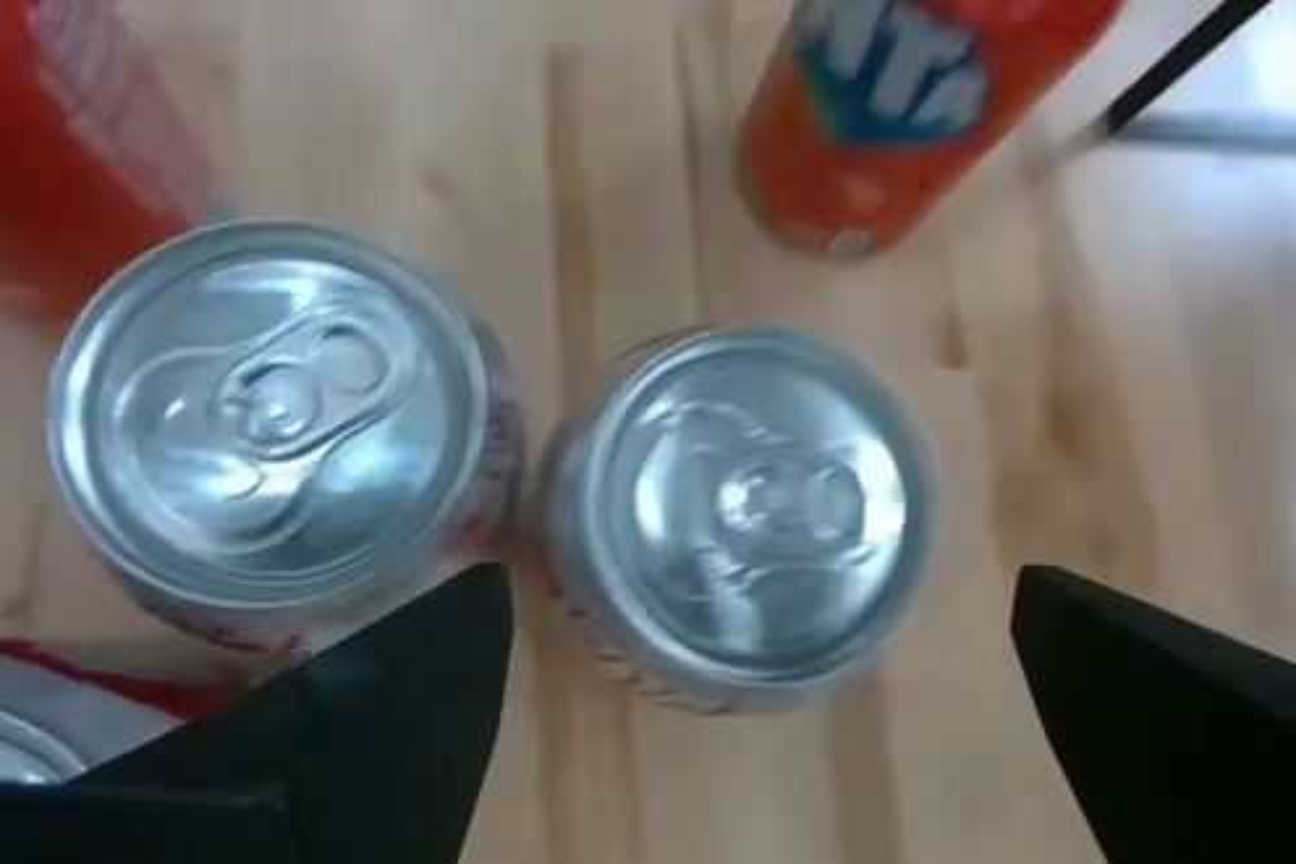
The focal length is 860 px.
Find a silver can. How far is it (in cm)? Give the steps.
Location: (286, 420)
Opposite edges: (86, 533), (475, 317)
Span in the image = √((475 - 86)² + (533 - 317)²) = 445 px
Physical span ≈ 5.7 cm
Depth = focal length · physical span / span in the image = 860 · 5.7 / 445 = 11.0 cm
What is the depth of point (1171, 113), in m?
0.319
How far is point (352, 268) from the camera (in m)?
0.121
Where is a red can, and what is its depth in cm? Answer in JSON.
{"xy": [43, 174], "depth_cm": 15.3}
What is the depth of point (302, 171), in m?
0.243
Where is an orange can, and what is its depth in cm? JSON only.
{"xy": [904, 79], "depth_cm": 18.8}
